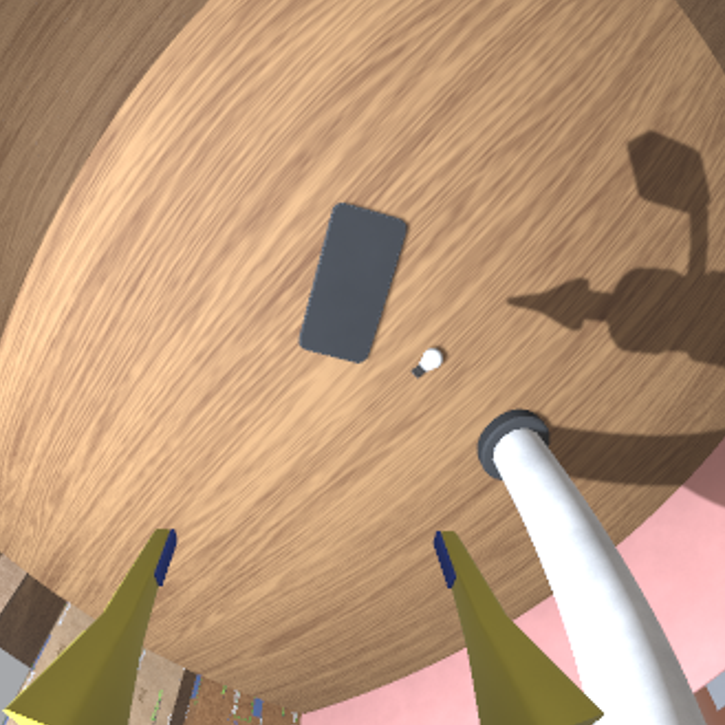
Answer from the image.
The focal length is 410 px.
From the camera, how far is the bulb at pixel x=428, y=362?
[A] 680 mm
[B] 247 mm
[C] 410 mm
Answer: C
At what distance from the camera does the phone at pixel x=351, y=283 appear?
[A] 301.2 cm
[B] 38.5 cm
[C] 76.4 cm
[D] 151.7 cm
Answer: B
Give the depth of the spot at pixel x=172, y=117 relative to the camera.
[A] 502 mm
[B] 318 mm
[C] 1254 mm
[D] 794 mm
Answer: B
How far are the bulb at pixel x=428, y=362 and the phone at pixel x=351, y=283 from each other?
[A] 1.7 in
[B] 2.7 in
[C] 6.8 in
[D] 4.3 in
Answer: D
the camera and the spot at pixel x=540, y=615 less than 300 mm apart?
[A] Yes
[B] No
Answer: B
